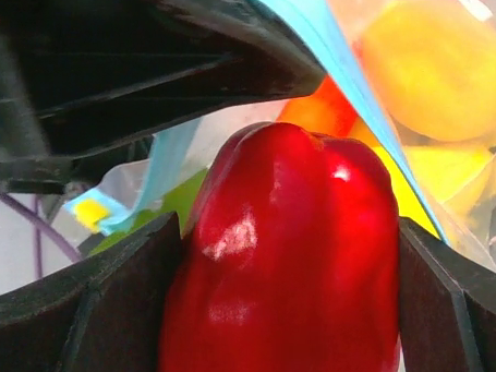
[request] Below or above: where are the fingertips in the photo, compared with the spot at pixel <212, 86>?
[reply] below
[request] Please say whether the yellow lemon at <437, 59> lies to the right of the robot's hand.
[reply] yep
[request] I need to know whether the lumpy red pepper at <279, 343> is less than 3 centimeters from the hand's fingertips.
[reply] nope
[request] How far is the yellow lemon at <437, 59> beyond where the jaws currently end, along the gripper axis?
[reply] 9.9 centimeters
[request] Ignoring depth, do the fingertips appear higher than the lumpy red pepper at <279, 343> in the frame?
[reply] yep
